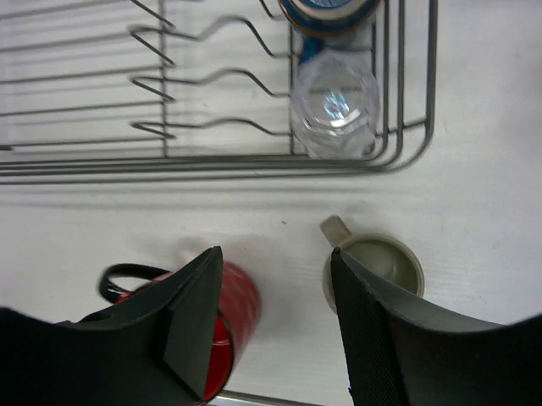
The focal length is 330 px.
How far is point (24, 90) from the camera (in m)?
0.331
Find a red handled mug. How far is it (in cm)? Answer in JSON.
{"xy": [240, 304], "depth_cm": 23.9}
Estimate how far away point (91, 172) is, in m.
0.320
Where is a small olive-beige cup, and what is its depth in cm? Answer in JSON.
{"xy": [384, 255], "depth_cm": 24.9}
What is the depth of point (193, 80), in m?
0.292
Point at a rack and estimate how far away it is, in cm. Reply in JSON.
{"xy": [47, 160], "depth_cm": 33.0}
